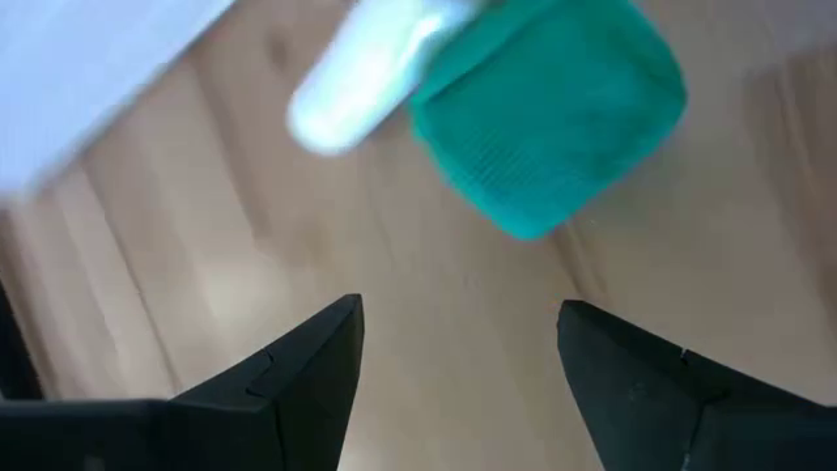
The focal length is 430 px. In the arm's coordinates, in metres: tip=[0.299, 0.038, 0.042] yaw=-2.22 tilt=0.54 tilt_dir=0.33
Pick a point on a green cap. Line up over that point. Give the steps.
Green cap: at (556, 110)
Where the gripper would land: (503, 288)
Offset right in the image ≈ 0.024 m
Offset up in the image ≈ 0.047 m
Image right, in the arm's axes = (cos(yaw), sin(yaw)) = (cos(-2.22), sin(-2.22)) = (-0.605, -0.797)
Image up, in the arm's axes = (-sin(yaw), cos(yaw)) = (0.797, -0.605)
Move = offset right × image right + offset up × image up = 0.024 × (-0.605, -0.797) + 0.047 × (0.797, -0.605) = (0.023, -0.048) m
New position = tip + move = (0.299, 0.038) + (0.023, -0.048) = (0.322, -0.010) m
Length of the move = √(0.023² + (-0.048)²) = 0.053 m
Lined up already (within 0.02 m)? 0.053 ≥ 0.02, so no
